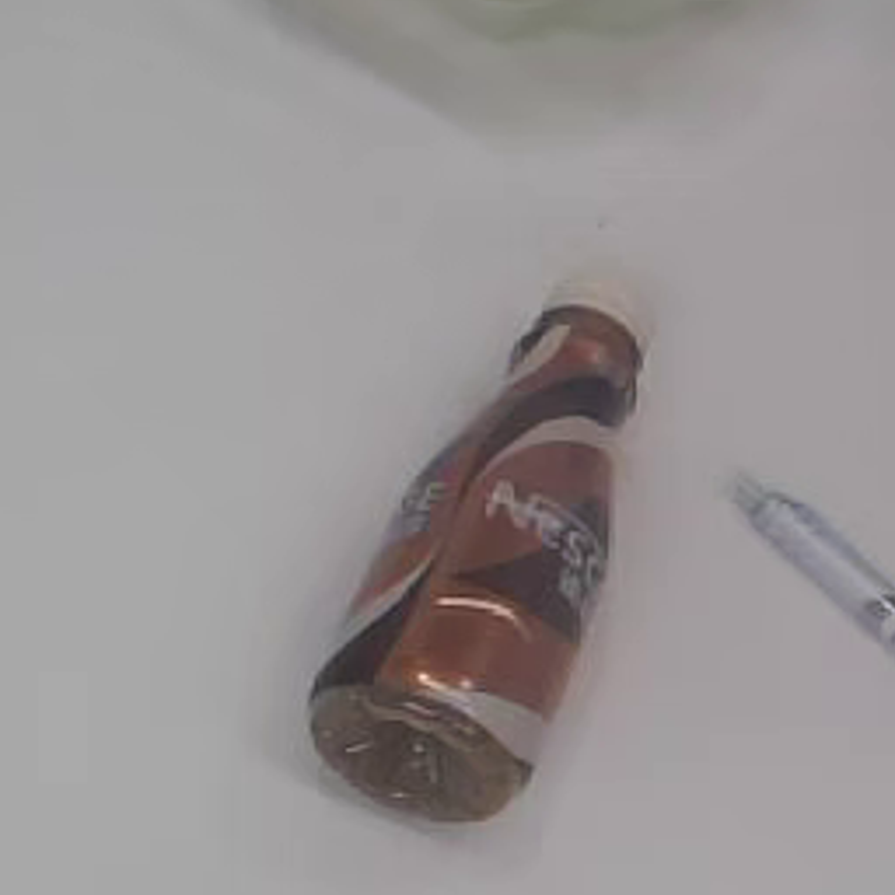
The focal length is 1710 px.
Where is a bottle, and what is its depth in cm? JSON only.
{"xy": [435, 700], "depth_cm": 39.6}
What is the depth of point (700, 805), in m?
0.460
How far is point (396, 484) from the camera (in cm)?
49.0
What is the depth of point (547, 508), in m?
0.429
